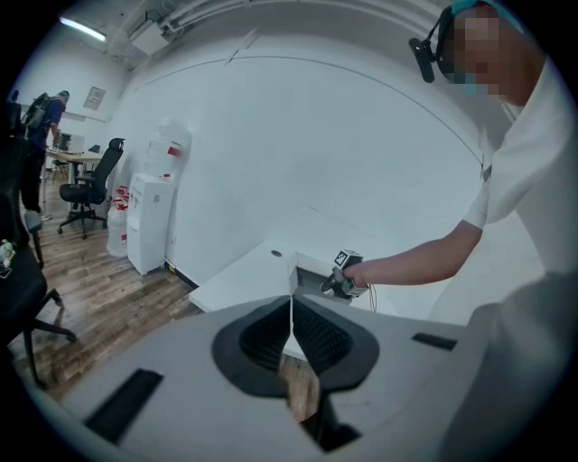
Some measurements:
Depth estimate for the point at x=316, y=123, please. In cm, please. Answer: 68
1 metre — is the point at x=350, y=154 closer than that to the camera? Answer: yes
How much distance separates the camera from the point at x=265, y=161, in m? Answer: 0.76
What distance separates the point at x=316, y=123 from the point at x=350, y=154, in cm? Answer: 28
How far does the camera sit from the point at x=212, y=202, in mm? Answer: 856
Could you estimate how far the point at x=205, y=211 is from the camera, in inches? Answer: 34
